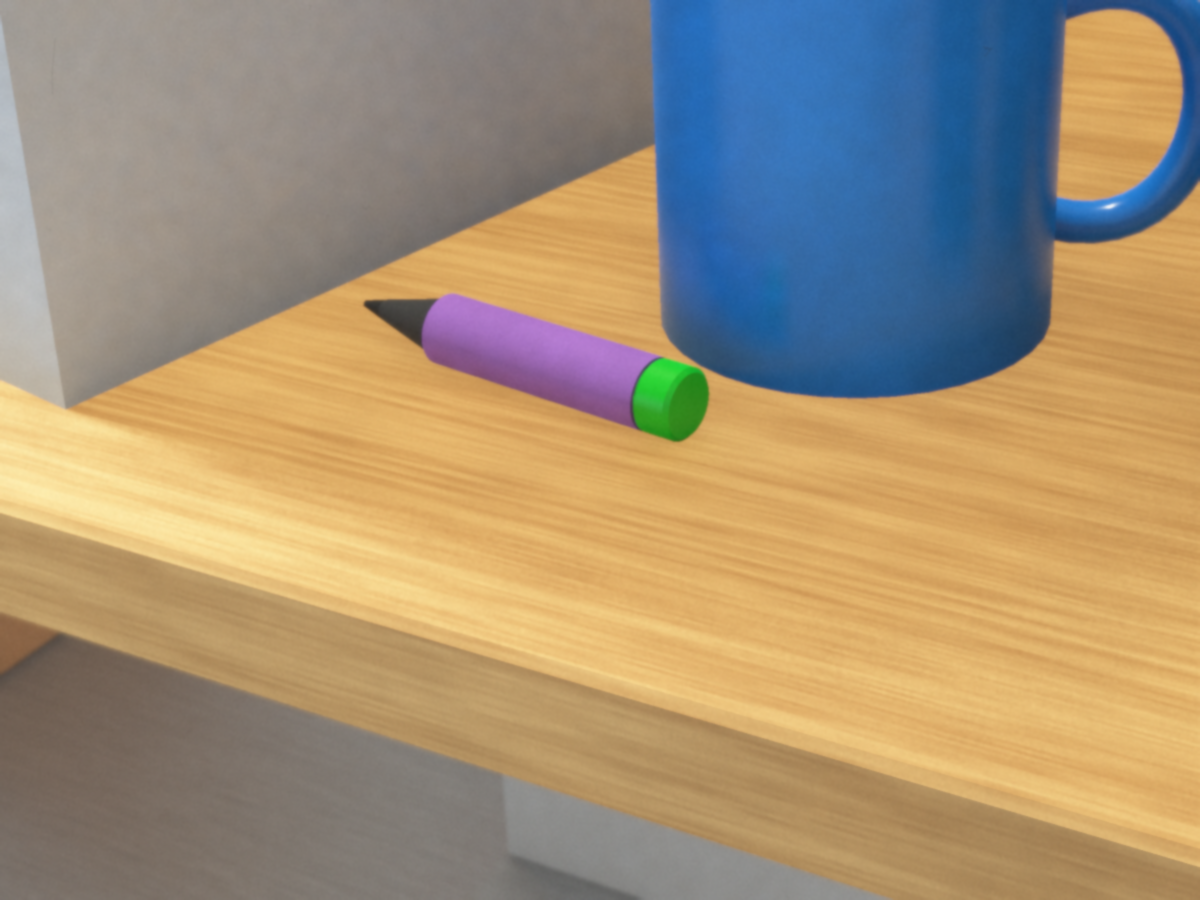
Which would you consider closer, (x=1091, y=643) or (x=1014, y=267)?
(x=1091, y=643)

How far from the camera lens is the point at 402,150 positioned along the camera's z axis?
23.46 inches

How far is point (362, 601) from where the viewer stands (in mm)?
461

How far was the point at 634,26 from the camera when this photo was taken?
0.649m

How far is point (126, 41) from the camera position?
52.2cm

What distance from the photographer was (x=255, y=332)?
0.571m

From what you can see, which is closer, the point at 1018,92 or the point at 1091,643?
the point at 1091,643

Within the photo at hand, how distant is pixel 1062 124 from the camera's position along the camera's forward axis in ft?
2.200

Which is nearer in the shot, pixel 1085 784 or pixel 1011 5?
pixel 1085 784

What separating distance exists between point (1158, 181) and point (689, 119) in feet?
0.363

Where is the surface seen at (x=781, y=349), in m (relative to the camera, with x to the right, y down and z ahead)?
(0.040, -0.022, 0.527)

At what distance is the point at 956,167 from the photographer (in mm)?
506

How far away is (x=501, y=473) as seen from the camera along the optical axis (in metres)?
0.504

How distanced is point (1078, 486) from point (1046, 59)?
0.094 m

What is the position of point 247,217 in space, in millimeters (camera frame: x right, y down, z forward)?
(-83, -55, 564)

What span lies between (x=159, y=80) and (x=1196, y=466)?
0.788 feet

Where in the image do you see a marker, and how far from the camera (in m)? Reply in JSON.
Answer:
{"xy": [554, 363], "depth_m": 0.520}

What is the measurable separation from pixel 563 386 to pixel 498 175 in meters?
0.122
